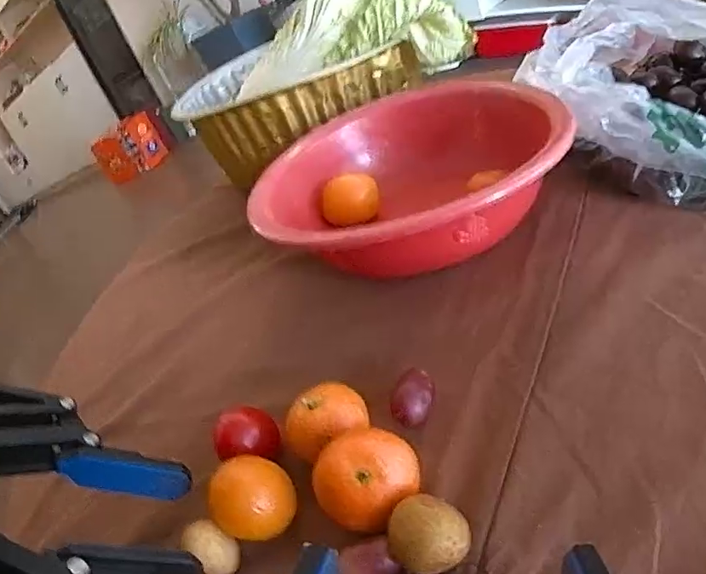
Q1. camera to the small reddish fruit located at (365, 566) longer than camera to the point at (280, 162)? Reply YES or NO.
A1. NO

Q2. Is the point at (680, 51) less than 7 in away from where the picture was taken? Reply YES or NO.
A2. NO

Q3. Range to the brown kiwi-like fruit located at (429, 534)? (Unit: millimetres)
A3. 150

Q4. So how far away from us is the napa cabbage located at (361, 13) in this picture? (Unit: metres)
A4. 0.363

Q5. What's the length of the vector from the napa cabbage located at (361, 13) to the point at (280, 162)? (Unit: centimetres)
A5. 13.5

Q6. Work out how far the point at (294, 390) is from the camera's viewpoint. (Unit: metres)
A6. 0.260

